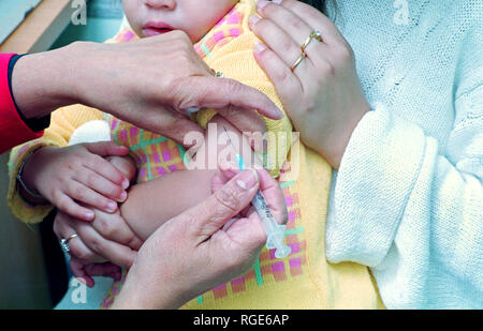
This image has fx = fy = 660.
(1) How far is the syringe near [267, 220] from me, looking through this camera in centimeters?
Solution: 48.8 centimetres.
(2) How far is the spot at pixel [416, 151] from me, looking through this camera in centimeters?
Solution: 54.0 centimetres.
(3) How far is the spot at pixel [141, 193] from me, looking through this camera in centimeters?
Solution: 57.4 centimetres.
